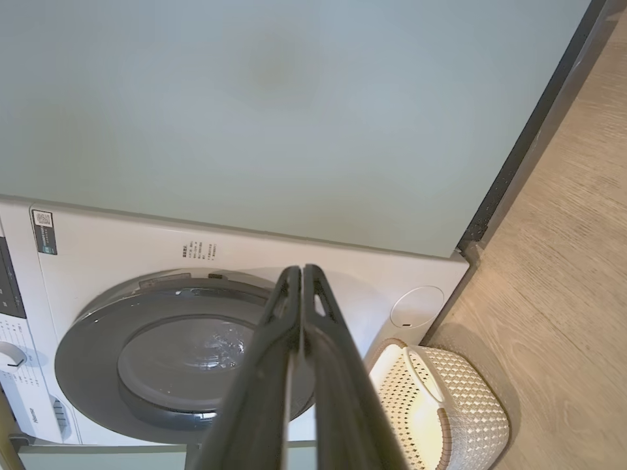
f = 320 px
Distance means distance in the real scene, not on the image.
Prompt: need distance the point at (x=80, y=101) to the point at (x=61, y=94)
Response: 0.019 m

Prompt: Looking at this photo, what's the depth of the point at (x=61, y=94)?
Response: 0.318 m

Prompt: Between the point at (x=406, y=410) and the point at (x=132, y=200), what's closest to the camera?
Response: The point at (x=132, y=200)

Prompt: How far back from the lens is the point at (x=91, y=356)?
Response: 0.494 m

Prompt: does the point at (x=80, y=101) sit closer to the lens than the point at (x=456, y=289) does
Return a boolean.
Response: True

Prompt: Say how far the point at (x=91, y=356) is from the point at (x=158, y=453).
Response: 0.378 m

